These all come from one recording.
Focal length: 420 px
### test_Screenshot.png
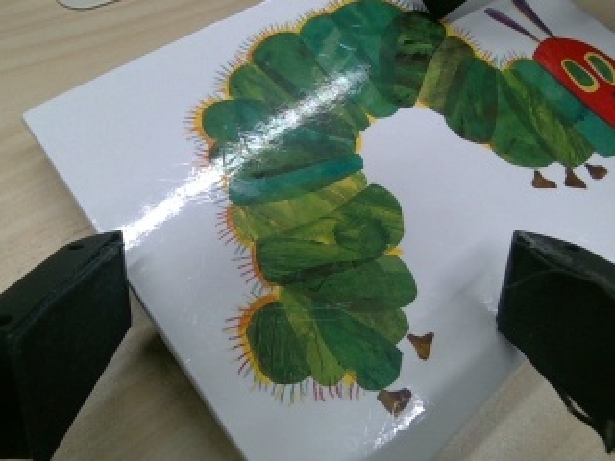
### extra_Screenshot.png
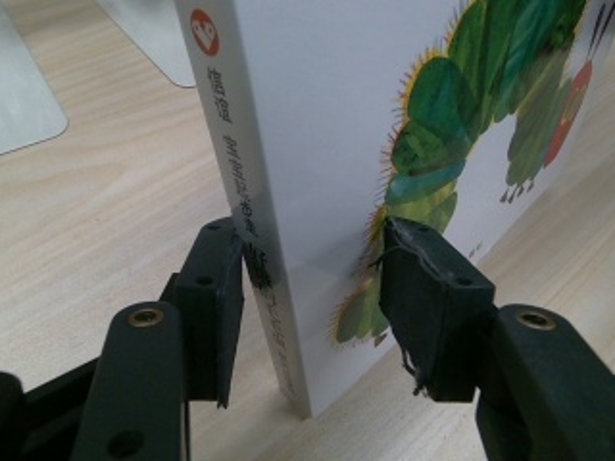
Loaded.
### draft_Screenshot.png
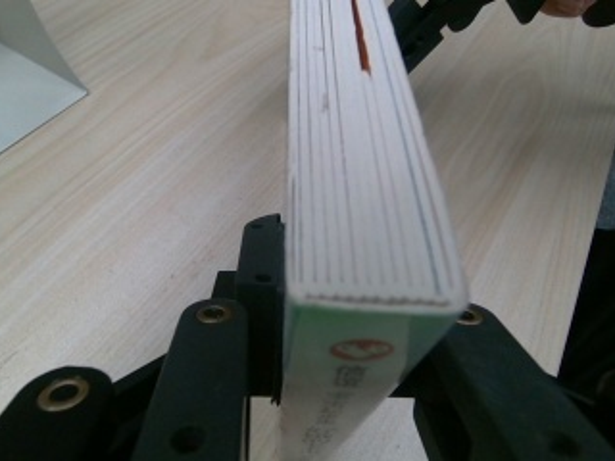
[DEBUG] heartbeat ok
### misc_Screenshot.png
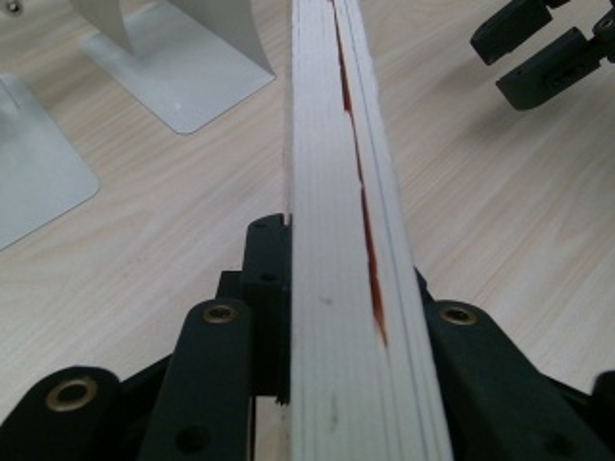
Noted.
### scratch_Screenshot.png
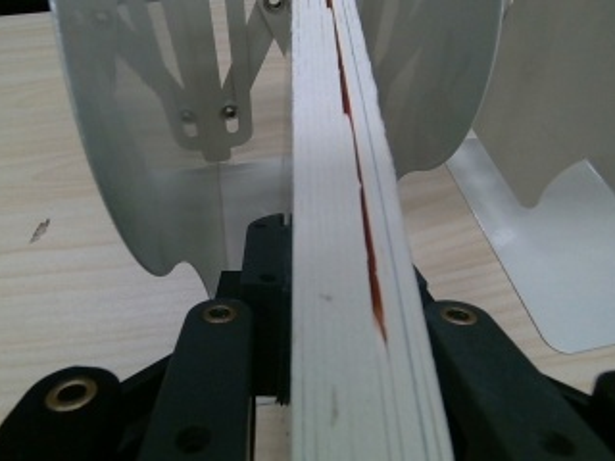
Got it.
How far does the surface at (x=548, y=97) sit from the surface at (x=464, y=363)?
16.8 cm
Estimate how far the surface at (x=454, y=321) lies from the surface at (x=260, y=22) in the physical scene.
15.8 cm
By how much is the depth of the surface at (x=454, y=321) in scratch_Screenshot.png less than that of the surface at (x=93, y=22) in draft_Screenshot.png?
19.8 cm
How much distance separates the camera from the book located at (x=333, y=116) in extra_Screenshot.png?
7.3 cm
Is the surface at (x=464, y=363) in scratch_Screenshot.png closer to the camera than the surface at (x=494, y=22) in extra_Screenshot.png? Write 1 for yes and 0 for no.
1
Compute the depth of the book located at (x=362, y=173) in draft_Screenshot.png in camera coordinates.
5.9 cm
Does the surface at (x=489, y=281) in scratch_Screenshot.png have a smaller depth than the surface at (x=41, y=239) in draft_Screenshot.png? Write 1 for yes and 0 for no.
0
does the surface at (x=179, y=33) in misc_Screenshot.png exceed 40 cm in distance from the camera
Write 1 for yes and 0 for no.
0
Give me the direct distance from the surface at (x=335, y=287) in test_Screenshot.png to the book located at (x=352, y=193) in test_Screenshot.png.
2.5 cm
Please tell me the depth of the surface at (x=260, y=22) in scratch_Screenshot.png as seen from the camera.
18.2 cm
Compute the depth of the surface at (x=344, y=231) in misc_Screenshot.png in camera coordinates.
7.8 cm
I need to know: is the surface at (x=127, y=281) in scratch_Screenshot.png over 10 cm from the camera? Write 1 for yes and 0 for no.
1
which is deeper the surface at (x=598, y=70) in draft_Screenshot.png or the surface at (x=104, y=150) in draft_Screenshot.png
the surface at (x=598, y=70) in draft_Screenshot.png
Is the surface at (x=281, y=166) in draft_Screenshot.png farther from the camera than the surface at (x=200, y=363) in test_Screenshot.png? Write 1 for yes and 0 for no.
1
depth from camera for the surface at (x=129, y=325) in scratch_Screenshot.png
19.0 cm
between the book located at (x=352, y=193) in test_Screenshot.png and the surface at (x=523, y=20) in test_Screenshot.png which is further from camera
the surface at (x=523, y=20) in test_Screenshot.png
